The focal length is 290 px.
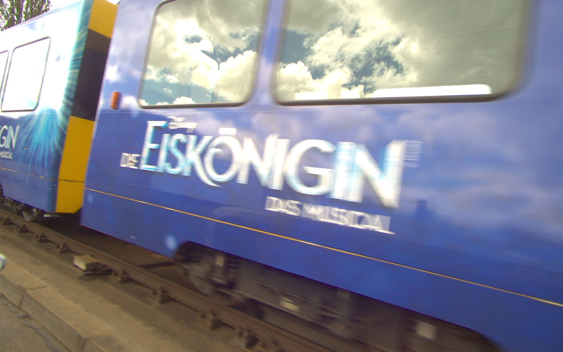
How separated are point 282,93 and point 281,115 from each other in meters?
0.18

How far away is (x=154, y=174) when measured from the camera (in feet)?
9.17

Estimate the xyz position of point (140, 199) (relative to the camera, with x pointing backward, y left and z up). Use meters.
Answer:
(-2.88, 1.37, -0.22)

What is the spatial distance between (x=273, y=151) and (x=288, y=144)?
13 centimetres

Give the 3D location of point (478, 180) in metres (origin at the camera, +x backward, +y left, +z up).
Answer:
(-1.48, -0.99, -0.02)

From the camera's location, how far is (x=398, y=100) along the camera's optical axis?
173cm

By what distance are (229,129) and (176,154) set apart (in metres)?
0.59

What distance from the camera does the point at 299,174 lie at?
2.03m

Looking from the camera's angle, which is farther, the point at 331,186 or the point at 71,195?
the point at 71,195

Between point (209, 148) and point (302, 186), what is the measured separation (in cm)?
94

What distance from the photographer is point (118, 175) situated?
3099 mm

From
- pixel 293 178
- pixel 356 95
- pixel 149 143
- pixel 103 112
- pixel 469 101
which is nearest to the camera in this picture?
pixel 469 101

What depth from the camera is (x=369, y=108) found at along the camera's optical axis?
186cm

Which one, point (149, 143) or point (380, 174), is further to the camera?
point (149, 143)

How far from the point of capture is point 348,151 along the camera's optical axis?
1916 mm

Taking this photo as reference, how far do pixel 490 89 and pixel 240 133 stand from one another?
164 centimetres

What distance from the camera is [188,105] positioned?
2.63m

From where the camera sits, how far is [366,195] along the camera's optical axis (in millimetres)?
1776

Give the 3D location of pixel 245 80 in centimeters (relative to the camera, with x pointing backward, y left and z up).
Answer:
(-241, 30, 74)

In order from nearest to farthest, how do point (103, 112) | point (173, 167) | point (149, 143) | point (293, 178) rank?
1. point (293, 178)
2. point (173, 167)
3. point (149, 143)
4. point (103, 112)

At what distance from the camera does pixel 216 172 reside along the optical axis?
2.43m

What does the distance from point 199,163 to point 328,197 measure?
1.20 metres

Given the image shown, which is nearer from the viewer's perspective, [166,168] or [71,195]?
[166,168]
